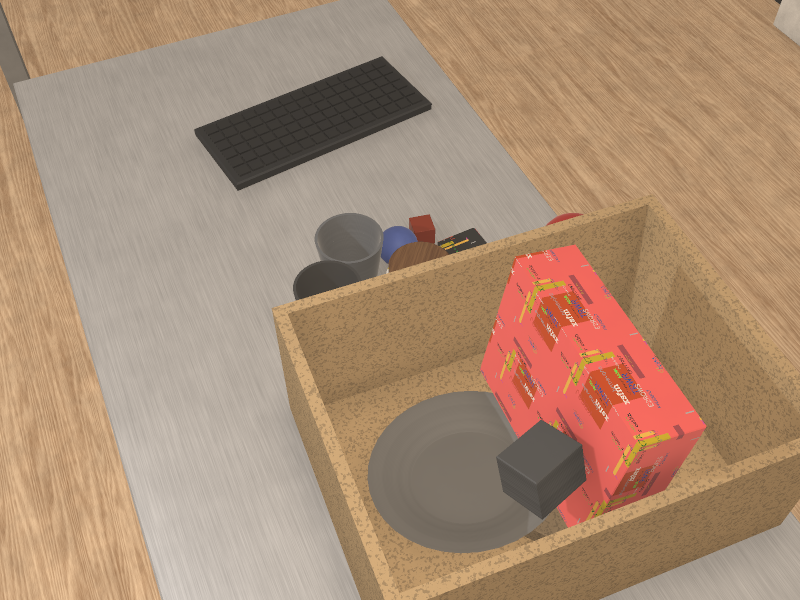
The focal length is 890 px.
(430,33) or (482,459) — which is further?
(430,33)

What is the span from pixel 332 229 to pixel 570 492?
16.53 inches

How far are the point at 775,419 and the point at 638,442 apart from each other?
0.672ft

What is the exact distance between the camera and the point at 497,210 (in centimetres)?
112.7

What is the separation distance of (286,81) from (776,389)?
815mm

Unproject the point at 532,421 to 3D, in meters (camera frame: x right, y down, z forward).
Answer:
(0.121, 0.111, 0.817)

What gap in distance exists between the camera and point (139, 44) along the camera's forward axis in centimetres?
268.3

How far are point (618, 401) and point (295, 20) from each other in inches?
36.64

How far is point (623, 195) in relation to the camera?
226.8 cm

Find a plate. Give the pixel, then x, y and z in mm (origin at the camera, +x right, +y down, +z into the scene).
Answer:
(448, 475), at (47, 170, 867)

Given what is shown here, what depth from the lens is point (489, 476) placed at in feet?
2.82

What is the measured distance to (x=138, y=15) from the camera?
277.9cm

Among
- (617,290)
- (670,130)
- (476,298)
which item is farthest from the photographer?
(670,130)

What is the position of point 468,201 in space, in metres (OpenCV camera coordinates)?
(0.087, -0.126, 1.138)

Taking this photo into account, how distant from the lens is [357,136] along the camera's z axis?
1204 mm

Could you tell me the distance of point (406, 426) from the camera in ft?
2.97

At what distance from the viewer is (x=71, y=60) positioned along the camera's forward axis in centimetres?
263.5

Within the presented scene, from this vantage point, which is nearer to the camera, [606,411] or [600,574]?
[606,411]

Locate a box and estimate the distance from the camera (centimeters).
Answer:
(587,381), 71.4 centimeters
